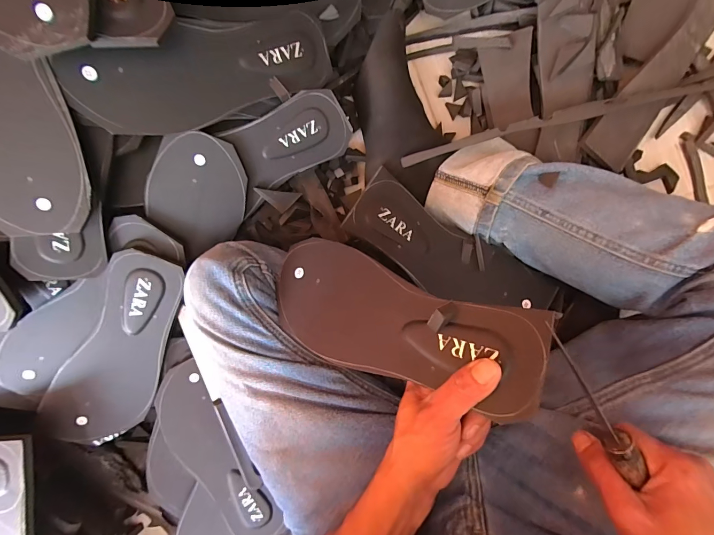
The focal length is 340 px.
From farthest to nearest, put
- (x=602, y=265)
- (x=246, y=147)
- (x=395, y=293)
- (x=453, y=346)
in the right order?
(x=246, y=147) > (x=602, y=265) > (x=395, y=293) > (x=453, y=346)

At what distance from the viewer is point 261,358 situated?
334 mm

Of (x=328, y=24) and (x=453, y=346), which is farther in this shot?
(x=328, y=24)

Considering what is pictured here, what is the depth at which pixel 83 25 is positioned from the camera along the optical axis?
0.252 meters

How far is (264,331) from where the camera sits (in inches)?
13.19

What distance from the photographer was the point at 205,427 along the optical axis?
42.7 cm

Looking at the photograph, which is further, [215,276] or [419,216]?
[419,216]

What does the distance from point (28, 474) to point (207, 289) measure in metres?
0.274

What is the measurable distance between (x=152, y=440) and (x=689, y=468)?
0.525m

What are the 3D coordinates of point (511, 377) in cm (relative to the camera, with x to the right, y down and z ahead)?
(10.5, 7.5, 23.8)

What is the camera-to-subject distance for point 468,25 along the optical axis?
43.1 cm

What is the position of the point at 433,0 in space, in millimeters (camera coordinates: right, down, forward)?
(89, -313, 397)

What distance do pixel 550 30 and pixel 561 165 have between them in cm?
16.6

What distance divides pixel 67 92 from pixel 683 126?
671 millimetres

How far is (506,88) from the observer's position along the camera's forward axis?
407mm

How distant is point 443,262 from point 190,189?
0.965ft

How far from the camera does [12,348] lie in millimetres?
373

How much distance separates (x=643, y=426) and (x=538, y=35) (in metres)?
0.414

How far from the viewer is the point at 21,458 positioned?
354mm

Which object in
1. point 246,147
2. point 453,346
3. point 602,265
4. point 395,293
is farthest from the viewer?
point 246,147

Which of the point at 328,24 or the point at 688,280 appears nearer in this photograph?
the point at 688,280

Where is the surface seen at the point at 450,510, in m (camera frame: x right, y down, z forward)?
(0.082, 0.213, 0.307)

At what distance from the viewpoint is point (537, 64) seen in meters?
0.403
